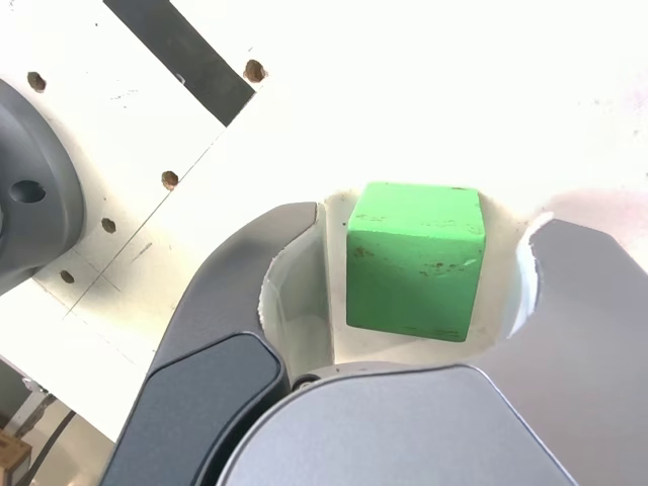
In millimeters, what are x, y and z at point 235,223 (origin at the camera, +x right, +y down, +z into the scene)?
(-39, -9, 179)

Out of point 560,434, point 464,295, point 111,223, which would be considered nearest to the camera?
point 560,434

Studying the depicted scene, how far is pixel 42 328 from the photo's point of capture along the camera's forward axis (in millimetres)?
265

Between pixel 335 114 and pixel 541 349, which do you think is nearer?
pixel 541 349

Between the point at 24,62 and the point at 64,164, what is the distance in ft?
0.145

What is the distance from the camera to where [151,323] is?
0.231m

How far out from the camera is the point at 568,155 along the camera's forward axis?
5.12 inches

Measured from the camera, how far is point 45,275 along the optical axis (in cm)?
23.6

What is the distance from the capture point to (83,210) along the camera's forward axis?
0.200 m

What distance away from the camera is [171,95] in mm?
157

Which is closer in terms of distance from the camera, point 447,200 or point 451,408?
point 451,408

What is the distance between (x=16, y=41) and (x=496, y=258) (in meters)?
0.216

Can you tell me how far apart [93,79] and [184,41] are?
48 millimetres

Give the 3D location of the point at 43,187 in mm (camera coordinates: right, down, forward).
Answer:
(-129, -26, 182)

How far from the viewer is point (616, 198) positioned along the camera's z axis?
13.2cm

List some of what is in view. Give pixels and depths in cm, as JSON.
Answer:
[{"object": "narrow black strip", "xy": [177, 46], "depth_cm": 14.7}, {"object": "drilled white board", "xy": [111, 183], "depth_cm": 18.8}, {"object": "green cube", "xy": [415, 257], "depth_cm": 11.9}]

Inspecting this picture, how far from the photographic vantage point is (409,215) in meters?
0.124

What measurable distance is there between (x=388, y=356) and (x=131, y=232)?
0.143 meters
